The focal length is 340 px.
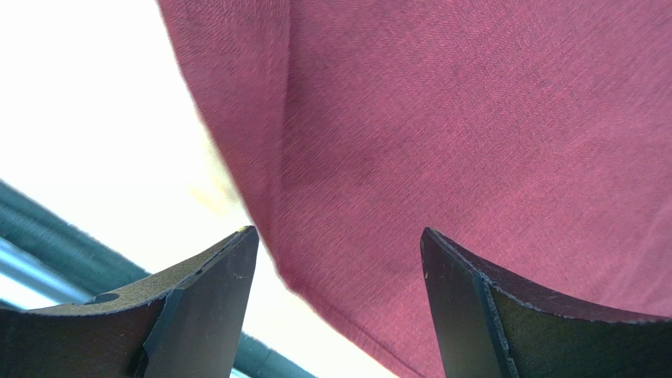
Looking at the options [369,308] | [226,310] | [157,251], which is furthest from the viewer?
[369,308]

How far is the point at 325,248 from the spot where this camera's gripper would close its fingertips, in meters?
0.051

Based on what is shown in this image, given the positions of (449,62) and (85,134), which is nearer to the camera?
(85,134)

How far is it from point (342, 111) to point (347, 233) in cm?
7.0

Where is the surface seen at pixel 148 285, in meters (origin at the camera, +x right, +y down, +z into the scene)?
(-0.047, 0.023, 0.083)

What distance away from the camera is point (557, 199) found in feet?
0.770

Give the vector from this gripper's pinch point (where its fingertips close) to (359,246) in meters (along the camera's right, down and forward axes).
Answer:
(0.012, 0.013, 0.054)

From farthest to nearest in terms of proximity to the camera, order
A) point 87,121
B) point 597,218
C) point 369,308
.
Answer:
point 597,218 → point 369,308 → point 87,121

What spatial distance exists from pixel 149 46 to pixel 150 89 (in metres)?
0.017

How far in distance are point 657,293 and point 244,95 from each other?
392 mm

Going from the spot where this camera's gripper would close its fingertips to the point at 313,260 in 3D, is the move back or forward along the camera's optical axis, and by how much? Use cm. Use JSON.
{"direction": "forward", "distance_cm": 4.9}

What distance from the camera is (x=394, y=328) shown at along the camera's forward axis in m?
0.234

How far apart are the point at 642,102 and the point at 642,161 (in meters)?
0.046

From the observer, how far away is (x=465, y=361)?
97 mm

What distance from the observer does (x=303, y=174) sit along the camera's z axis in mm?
178

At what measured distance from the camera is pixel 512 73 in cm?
19.2

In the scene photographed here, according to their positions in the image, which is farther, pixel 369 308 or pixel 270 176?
pixel 369 308

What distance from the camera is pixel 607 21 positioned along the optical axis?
198 millimetres

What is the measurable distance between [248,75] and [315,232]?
89 millimetres

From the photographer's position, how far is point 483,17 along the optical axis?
0.176 m

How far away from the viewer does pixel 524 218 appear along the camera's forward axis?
9.13 inches

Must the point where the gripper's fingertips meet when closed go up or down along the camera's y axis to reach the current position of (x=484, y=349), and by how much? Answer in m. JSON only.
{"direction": "down", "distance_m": 0.020}

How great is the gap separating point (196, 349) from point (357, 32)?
0.146 m

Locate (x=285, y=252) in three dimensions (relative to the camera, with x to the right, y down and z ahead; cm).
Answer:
(-3.1, 3.4, 19.1)

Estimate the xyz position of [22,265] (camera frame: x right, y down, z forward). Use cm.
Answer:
(-14.8, 3.4, 15.7)

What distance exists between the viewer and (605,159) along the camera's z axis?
0.234 m

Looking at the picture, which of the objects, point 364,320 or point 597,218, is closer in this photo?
point 364,320
